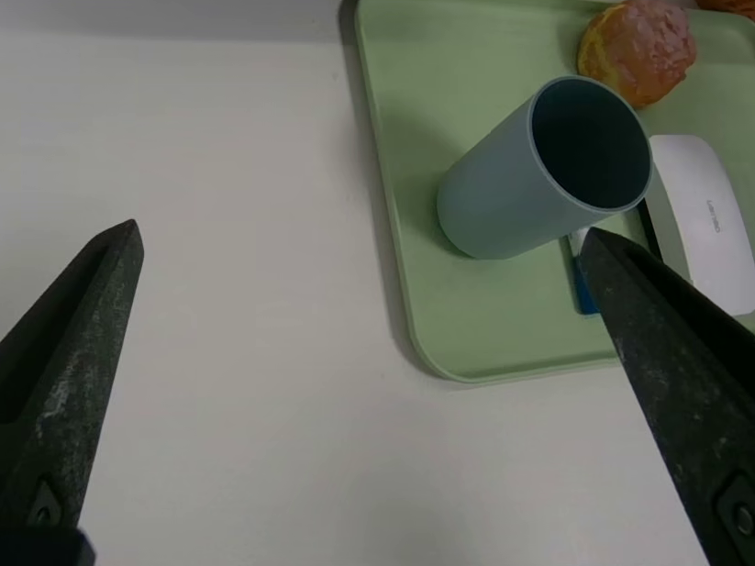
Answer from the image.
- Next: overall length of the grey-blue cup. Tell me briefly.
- About 0.112 m.
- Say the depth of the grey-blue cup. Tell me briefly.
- The grey-blue cup sits about 0.275 m away.
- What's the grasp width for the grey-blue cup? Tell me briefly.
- Somewhere near 0.067 m.
